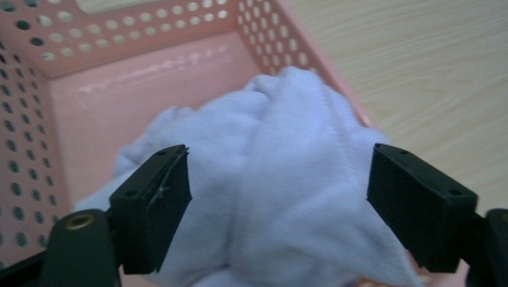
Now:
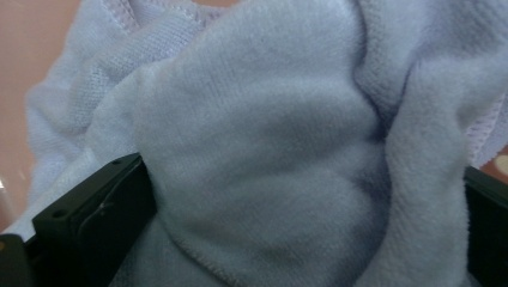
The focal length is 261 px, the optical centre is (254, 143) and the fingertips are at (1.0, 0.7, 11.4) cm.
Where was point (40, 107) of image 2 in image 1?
[97, 153]
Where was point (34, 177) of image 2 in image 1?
[87, 189]
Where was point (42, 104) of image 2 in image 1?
[98, 151]
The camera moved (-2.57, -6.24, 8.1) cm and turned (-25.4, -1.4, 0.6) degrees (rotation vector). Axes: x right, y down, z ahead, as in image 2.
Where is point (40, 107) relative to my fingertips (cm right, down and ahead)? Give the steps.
Match in image 1: (97, 153)
Lens distortion: small
Without the rotation = (97, 153) rotated by (25.4, 1.4, -0.6) degrees = (92, 34)
Shift in y = 34 − 107 = -73 px
Pixels from centre = 34 − 143 = -109 px
Depth = (focal length × move down − pixels from centre × move ahead) ÷ shift = (261 × (-6.24) − (-109) × 8.1) ÷ (-73) = (-1628.64 − (-882.9)) ÷ (-73) = -745.74 ÷ (-73) = 10.2 cm
Right of the camera ≈ -8.5 cm
Down from the camera ≈ -1.5 cm
From the fingertips = (right, down, depth) − fingertips = (-8.5, -1.5, 10.2) − (1.0, 0.7, 11.4) = (-9.5, -2.2, -1.2) cm
If I closed now, would that point be between the fingertips? no
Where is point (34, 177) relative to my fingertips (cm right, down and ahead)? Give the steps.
Match in image 1: (87, 189)
Lens distortion: small
Without the rotation = (87, 189) rotated by (25.4, 1.4, -0.6) degrees = (93, 73)
Shift in y = 73 − 177 = -104 px
Pixels from centre = 73 − 143 = -70 px
Depth = (focal length × move down − pixels from centre × move ahead) ÷ shift = (261 × (-6.24) − (-70) × 8.1) ÷ (-104) = (-1628.64 − (-567)) ÷ (-104) = -1061.64 ÷ (-104) = 10.2 cm
Right of the camera = (x − centre x) × depth ÷ focal length = (34 − 254) × 10.2 ÷ 261 = -8.6 cm
Down from the camera = (y − centre y) × depth ÷ focal length = (177 − 143) × 10.2 ÷ 261 = 1.3 cm
From the fingertips = (right, down, depth) − fingertips = (-8.6, 1.3, 10.2) − (1.0, 0.7, 11.4) = (-9.6, 0.6, -1.2) cm
If I closed now, would that point be between the fingertips? no
